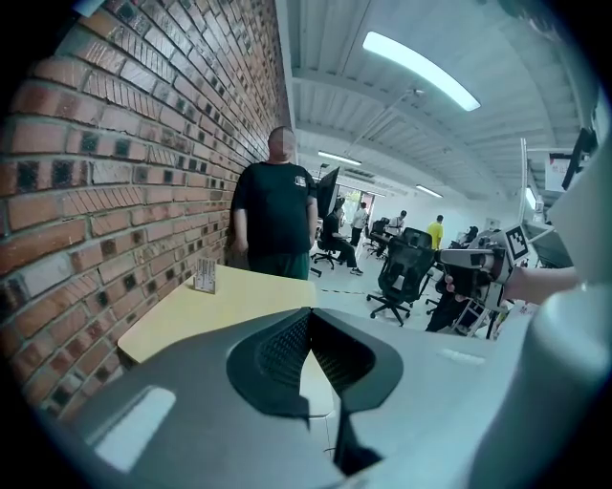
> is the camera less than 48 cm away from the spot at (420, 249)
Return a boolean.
false
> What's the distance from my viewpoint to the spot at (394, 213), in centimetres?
441.0 cm
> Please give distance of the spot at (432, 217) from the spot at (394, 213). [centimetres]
123.5 cm
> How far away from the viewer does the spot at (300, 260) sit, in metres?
1.036 m
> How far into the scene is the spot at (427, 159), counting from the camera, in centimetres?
262.5 cm
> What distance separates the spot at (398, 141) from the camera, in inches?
97.4 in
